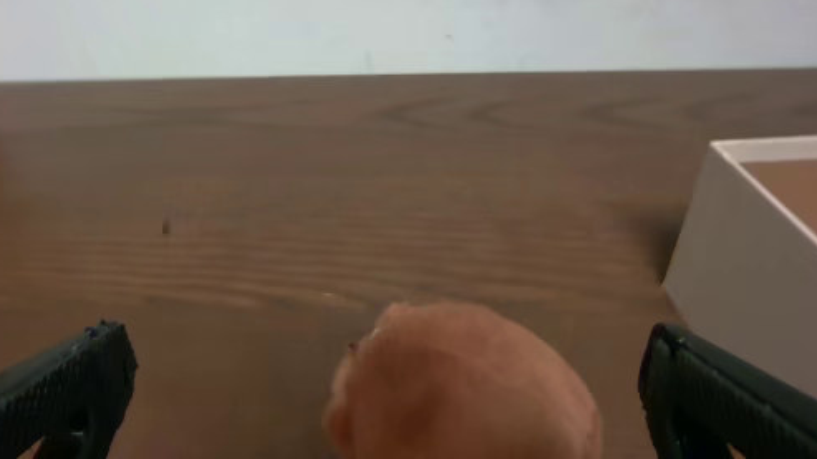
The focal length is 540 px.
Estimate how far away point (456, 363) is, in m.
0.20
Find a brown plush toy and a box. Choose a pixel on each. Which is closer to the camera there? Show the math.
Brown plush toy: at (453, 386), depth ≈ 19.0 cm
Box: at (784, 277), depth ≈ 22.9 cm
Compare the depths: 19.0 < 22.9
Answer: brown plush toy
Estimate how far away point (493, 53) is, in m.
0.60
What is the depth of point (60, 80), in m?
0.65
